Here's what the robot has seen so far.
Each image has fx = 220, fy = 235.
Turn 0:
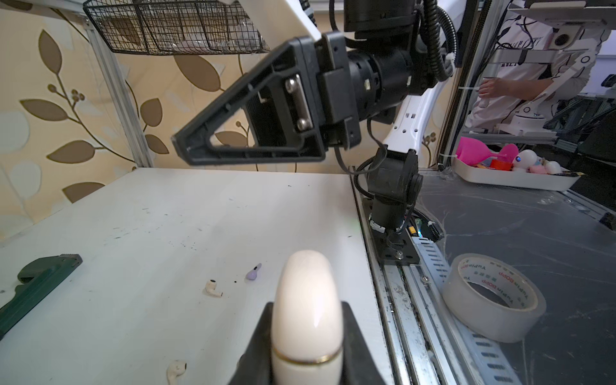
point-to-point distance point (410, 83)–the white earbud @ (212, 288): 35.4 cm.
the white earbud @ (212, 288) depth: 32.3 cm.
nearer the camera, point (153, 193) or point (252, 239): Point (252, 239).
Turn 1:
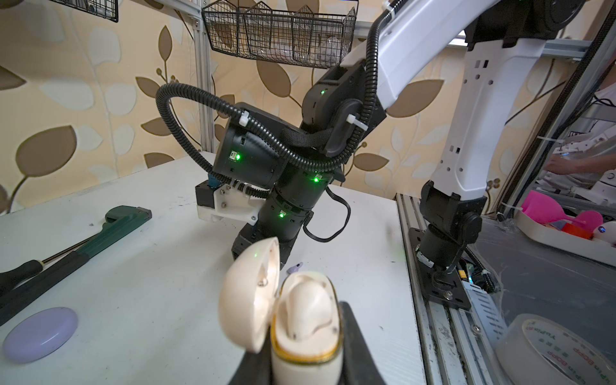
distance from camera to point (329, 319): 6.5 cm.
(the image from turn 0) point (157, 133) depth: 73.7 cm.
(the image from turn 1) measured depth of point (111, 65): 50.6 cm.
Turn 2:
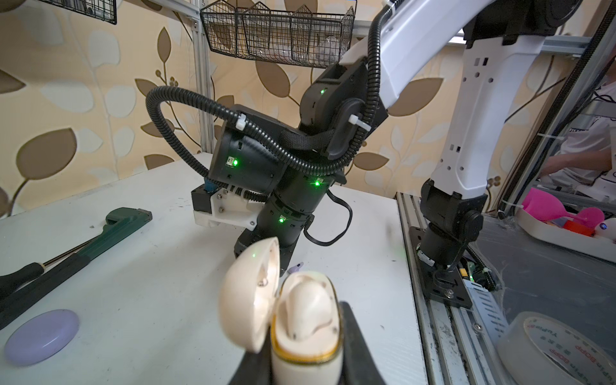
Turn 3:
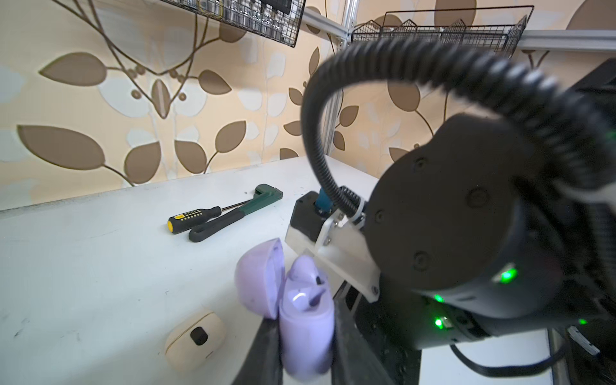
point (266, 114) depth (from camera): 68.7 cm.
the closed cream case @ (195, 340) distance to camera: 21.7 cm.
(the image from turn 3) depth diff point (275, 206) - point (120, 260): 18.4 cm.
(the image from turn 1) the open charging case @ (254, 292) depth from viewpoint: 6.9 cm.
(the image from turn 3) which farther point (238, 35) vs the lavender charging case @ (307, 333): Point (238, 35).
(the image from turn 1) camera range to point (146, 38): 56.4 cm.
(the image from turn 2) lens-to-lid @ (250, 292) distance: 6.9 cm.
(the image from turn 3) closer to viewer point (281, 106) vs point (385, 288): Point (385, 288).
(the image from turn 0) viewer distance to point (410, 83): 20.0 cm.
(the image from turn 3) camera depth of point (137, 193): 45.9 cm.
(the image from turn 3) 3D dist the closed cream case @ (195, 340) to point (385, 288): 19.4 cm.
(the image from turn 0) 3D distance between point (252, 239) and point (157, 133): 58.4 cm.
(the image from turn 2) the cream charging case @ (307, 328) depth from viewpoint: 6.1 cm.
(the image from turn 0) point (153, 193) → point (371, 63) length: 62.1 cm.
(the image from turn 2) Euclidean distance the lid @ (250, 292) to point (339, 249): 36.8 cm.
